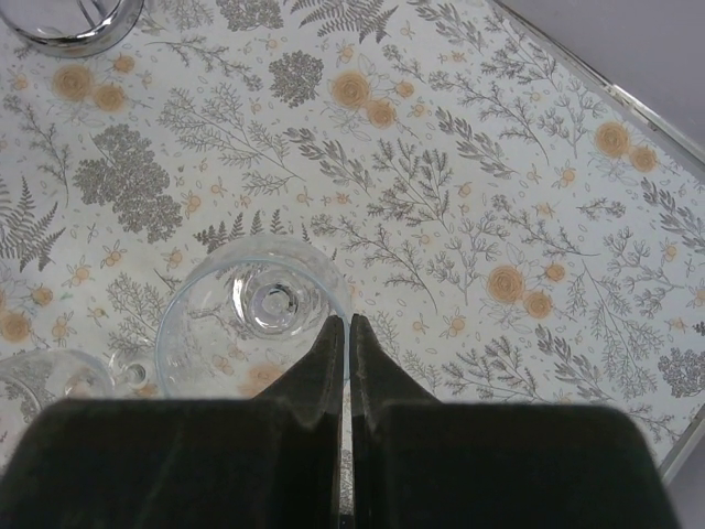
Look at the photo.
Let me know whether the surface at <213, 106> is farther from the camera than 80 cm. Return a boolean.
false
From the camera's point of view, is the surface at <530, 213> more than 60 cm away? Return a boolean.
false
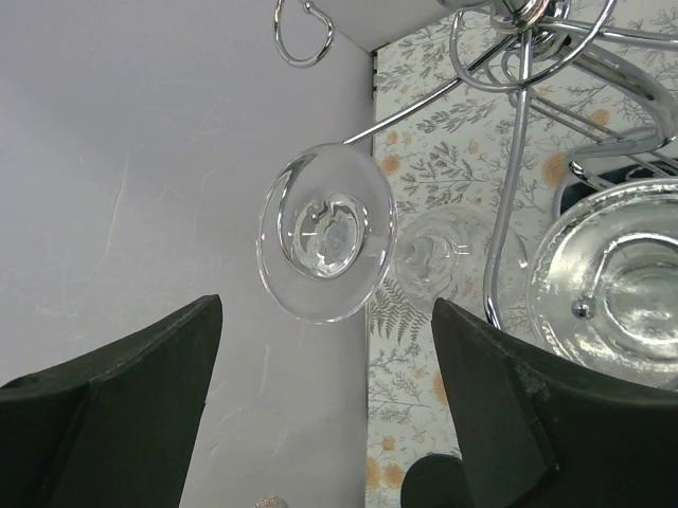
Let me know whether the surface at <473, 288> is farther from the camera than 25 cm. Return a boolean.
true
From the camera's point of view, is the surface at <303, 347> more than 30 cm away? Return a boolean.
true
